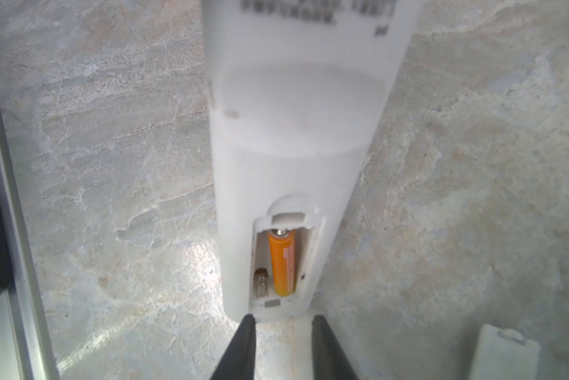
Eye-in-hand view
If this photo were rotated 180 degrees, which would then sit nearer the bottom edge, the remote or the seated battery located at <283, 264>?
the remote
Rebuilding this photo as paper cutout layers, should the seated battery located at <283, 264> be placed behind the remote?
yes
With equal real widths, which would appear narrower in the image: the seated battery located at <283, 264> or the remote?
the seated battery
